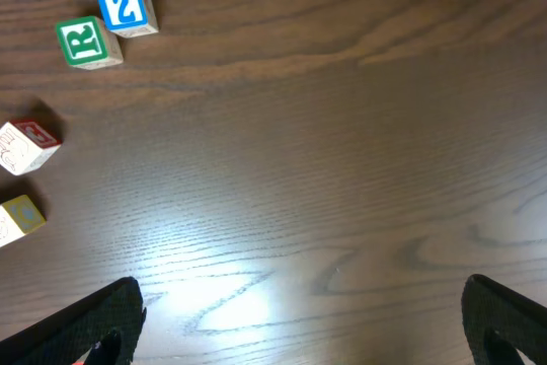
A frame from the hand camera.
- How far to the left or right of where the gripper is pointing is the block at pixel 89,44 (inches)?
- 6.0 in left, roughly.
- Report the block at pixel 89,44's offset above or below the gripper's aim line in the gripper's own frame. Answer in inches.
- I'd say 2.5 in up.
- From the camera, how far is the block at pixel 89,44 (inches)?
- Approximately 9.3 in.
